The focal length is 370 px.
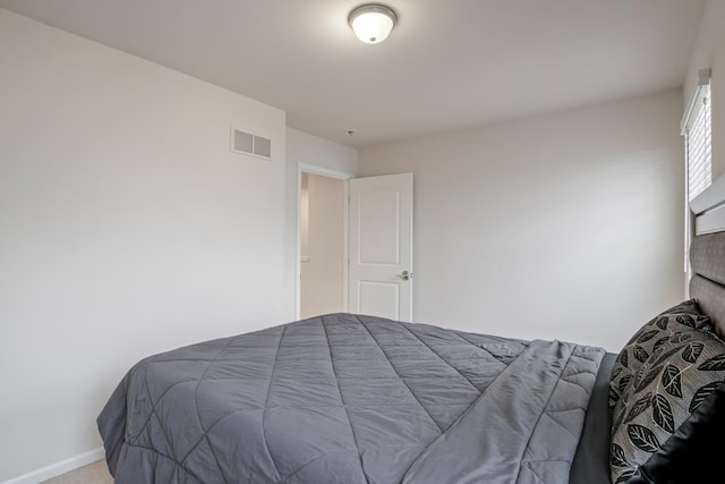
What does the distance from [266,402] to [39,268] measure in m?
1.65

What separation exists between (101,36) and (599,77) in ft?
10.5

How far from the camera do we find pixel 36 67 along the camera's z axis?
6.57 feet

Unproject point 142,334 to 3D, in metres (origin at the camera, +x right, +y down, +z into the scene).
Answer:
(-1.42, 0.60, 2.41)

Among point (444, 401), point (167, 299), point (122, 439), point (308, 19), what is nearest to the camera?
point (444, 401)

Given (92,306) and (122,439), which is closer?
(122,439)

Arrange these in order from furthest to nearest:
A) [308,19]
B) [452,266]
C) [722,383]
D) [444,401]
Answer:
[452,266] → [308,19] → [444,401] → [722,383]

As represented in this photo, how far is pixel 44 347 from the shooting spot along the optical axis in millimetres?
2027

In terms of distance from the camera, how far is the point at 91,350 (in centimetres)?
219

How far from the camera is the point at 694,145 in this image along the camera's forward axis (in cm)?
234

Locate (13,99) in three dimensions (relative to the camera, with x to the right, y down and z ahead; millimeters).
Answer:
(-1796, -734, 1922)

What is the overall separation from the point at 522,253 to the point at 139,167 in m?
3.15

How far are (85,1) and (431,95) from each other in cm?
219

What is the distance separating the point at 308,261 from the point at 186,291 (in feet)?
8.24

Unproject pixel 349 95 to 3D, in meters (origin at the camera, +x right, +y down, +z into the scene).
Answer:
(-0.10, -1.15, 2.96)

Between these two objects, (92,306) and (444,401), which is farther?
(92,306)

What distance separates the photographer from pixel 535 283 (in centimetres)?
339

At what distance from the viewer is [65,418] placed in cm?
210

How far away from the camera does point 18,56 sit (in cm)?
194

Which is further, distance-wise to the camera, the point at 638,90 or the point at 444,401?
the point at 638,90

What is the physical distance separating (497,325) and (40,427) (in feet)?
11.2

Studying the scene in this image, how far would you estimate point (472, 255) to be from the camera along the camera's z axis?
3744 millimetres

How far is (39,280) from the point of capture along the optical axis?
201 centimetres
